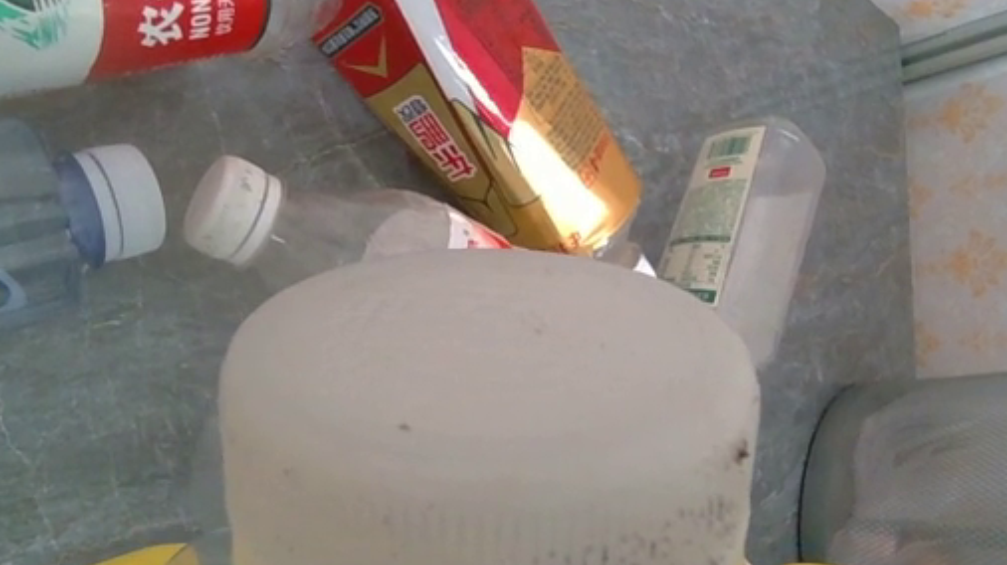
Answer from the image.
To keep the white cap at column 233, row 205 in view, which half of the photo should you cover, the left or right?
Right
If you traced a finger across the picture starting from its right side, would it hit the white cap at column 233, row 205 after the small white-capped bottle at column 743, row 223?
Yes
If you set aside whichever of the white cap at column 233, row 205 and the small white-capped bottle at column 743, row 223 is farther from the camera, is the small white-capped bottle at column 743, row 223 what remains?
No
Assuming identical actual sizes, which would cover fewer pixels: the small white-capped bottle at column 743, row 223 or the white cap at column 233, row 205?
The small white-capped bottle
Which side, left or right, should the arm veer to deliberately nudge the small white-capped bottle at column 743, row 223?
Right
